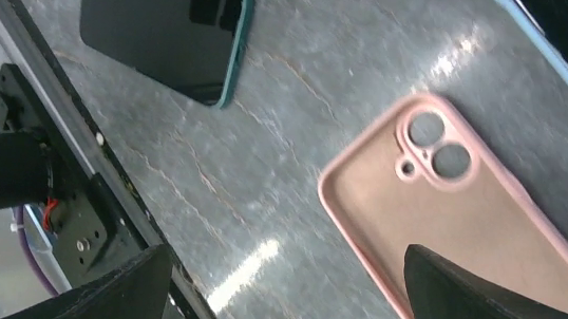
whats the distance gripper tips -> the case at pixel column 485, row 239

0.090 m.

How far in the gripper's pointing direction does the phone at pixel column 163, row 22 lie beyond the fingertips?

0.166 m.

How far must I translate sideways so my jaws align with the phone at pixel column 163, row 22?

Left by 0.077 m.

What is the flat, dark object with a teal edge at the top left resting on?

It is resting on a grey surface with a marble-like pattern.

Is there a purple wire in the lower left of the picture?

Yes, a purple wire is visible at the lower left.

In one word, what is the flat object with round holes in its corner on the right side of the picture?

Case

